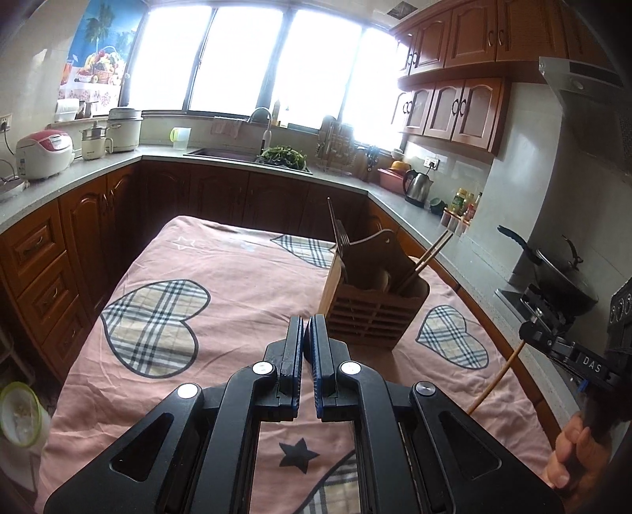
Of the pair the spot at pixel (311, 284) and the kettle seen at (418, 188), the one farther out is the kettle seen at (418, 188).
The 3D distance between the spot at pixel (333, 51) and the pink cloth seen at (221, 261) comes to 2.131 m.
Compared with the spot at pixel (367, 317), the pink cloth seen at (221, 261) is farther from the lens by 0.149 m.
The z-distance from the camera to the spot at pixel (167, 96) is 1.545 m.
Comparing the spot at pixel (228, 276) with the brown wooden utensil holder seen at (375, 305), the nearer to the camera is the brown wooden utensil holder seen at (375, 305).
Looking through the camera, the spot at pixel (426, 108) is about 1.231 m away.
